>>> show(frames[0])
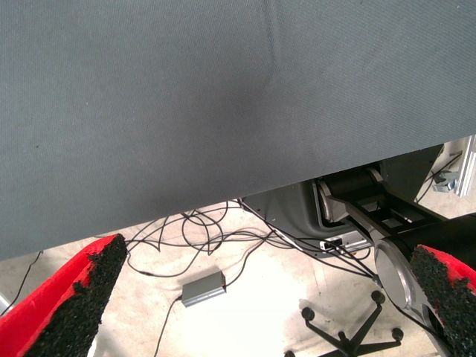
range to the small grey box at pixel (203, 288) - 1.26 m
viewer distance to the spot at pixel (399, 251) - 0.43 m
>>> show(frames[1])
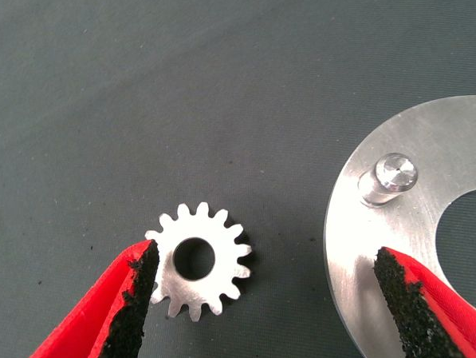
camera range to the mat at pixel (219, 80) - 0.15 m
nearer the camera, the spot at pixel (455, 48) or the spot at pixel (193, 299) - the spot at pixel (193, 299)
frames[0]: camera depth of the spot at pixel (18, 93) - 0.13 m
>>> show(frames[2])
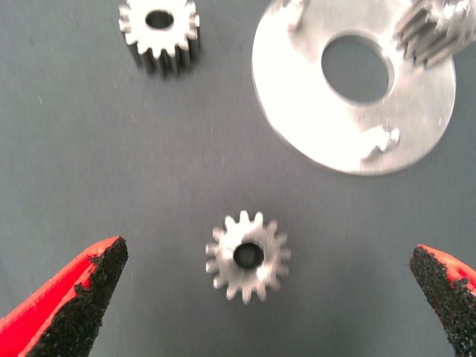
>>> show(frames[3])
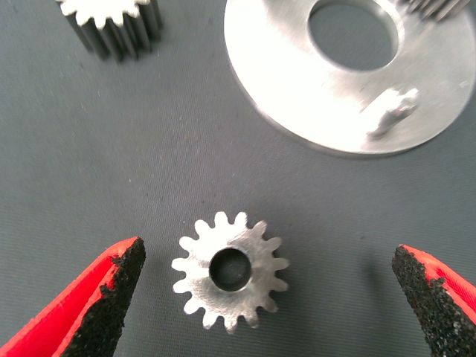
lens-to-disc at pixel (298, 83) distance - 0.14 m
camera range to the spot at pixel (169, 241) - 0.12 m
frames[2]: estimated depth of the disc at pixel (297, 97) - 0.17 m
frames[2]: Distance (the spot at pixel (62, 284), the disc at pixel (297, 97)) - 0.15 m
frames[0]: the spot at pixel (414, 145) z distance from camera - 0.16 m
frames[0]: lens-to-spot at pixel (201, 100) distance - 0.14 m
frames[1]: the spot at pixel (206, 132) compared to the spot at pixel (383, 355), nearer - the spot at pixel (383, 355)
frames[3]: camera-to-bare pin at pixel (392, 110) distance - 0.11 m
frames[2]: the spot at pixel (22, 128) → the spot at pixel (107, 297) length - 0.12 m
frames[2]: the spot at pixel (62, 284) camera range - 0.07 m
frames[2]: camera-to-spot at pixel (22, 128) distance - 0.16 m
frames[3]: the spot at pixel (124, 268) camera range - 0.08 m
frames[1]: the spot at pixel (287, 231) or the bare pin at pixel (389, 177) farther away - the spot at pixel (287, 231)
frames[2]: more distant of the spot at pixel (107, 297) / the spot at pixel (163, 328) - the spot at pixel (163, 328)
